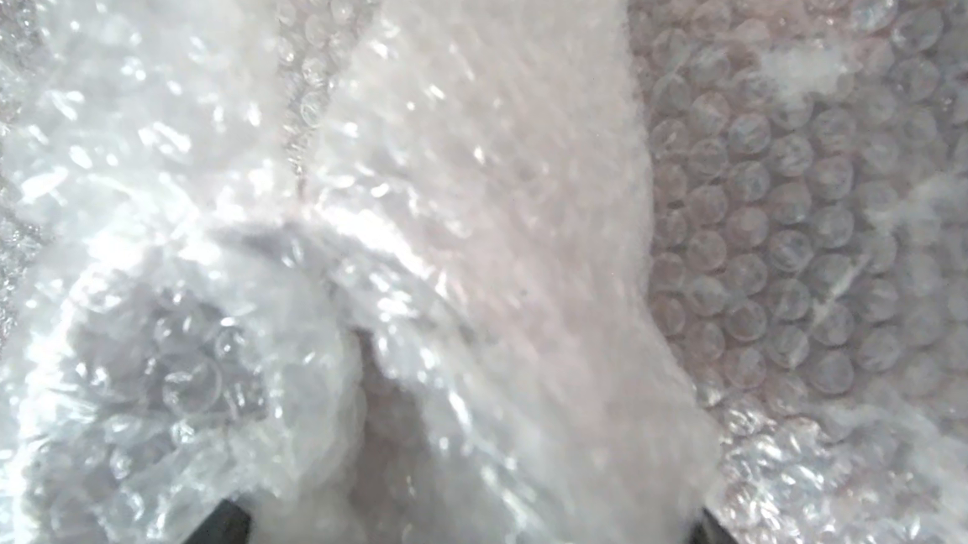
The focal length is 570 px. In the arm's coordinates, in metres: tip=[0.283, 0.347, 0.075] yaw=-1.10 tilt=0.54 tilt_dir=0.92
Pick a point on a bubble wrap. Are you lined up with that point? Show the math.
Bubble wrap: pixel (952, 194)
Where the gripper would land: (515, 392)
Offset right in the picture ≈ 0.103 m
Offset up in the picture ≈ 0.052 m
Picture right, in the arm's axes = (cos(yaw), sin(yaw)) = (cos(-1.10), sin(-1.10)) = (0.454, -0.891)
Picture up, in the arm's axes = (-sin(yaw), cos(yaw)) = (0.891, 0.454)
Move = offset right · picture right + offset up · picture up = 0.103 · (0.454, -0.891) + 0.052 · (0.891, 0.454) = (0.093, -0.068) m
Target = tip + move = (0.283, 0.347) + (0.093, -0.068) = (0.376, 0.279) m
Length of the move = √(0.093² + (-0.068)²) = 0.115 m
Lined up (within 0.02 m)? 0.115 ≥ 0.02, so no
